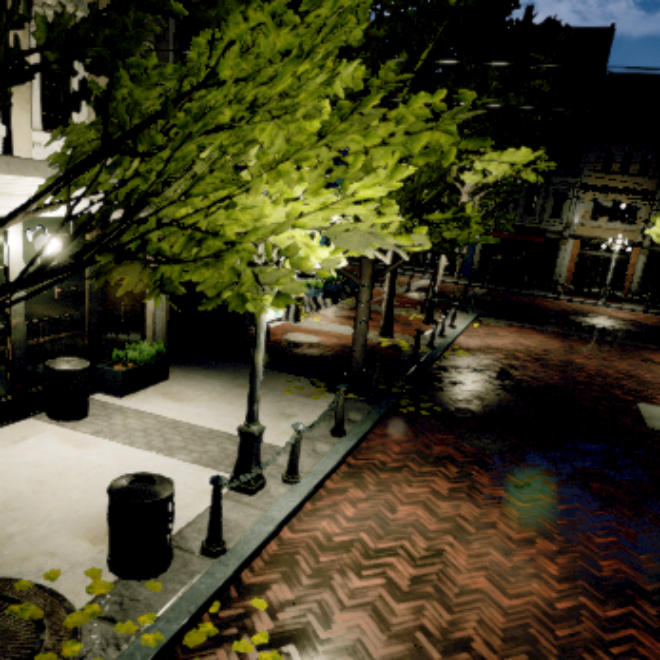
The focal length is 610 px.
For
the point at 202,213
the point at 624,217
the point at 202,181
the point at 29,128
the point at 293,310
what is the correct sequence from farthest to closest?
the point at 624,217
the point at 293,310
the point at 29,128
the point at 202,213
the point at 202,181

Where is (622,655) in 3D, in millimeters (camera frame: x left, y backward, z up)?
(-2778, -5561, -3098)

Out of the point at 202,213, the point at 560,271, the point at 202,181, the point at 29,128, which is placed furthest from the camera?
the point at 560,271

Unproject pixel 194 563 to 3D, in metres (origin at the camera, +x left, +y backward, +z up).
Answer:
(1.38, -5.95, -2.38)

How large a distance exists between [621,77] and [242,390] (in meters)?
33.8

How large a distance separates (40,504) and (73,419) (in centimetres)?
248

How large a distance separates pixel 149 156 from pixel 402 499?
5641 mm

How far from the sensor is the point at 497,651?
213 inches

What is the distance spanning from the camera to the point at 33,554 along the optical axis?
5783 mm

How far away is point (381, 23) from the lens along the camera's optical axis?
34.1 ft

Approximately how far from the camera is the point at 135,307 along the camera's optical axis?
1127 centimetres

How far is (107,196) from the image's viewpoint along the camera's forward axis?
4372 millimetres

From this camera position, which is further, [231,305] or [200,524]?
[200,524]

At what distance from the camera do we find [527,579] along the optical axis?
6642mm

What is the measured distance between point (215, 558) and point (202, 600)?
69cm

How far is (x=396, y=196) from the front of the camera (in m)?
15.6

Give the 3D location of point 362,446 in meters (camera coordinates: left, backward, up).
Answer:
(-0.52, -9.94, -1.94)

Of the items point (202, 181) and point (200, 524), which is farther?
point (200, 524)

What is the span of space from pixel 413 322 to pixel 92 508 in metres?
15.7

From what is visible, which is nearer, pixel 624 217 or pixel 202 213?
pixel 202 213

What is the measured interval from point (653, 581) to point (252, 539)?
4687mm

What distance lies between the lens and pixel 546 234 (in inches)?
1498

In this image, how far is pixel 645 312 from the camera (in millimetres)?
32577
